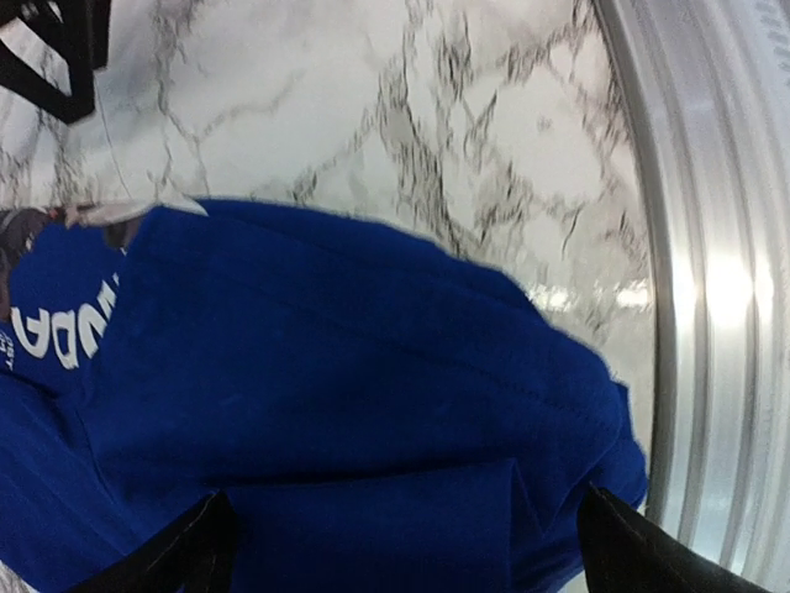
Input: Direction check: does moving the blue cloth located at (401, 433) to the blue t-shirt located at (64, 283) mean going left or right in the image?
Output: Left.
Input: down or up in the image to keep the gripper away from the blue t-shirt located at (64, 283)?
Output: Down.
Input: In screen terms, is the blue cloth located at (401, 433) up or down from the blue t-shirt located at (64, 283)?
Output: Down.
